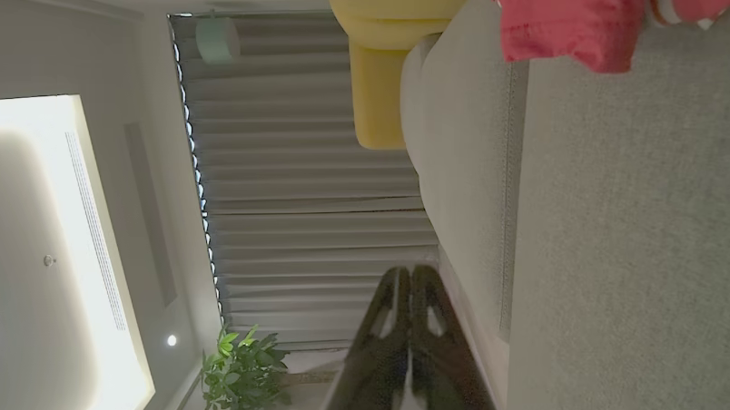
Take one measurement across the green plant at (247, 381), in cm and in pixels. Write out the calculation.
Real size ≈ 62.3 cm
Edge pixels: (218, 345), (269, 407)
Size in pixels = √((269 − 218)² + (407 − 345)²) = 80 px
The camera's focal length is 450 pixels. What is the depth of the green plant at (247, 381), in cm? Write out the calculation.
Distance from the camera = focal length × real size ÷ size in pixels = 450 × 62.3 ÷ 80 = 350.4 cm
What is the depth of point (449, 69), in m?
0.80
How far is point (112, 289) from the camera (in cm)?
302.1
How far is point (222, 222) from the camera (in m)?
3.82
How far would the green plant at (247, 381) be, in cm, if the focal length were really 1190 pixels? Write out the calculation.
Distance from the camera = focal length × real size ÷ size in pixels = 1190 × 62.3 ÷ 80 = 926.7 cm
